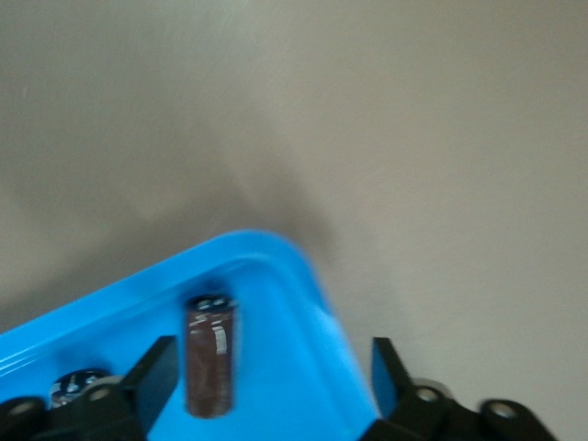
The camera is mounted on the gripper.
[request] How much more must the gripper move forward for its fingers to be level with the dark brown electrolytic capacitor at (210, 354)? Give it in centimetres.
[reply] 1.6 cm.
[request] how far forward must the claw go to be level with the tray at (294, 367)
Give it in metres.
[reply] 0.048 m.
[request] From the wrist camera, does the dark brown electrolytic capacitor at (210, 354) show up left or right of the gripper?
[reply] Left.
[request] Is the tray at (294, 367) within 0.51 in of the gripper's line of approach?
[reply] No.
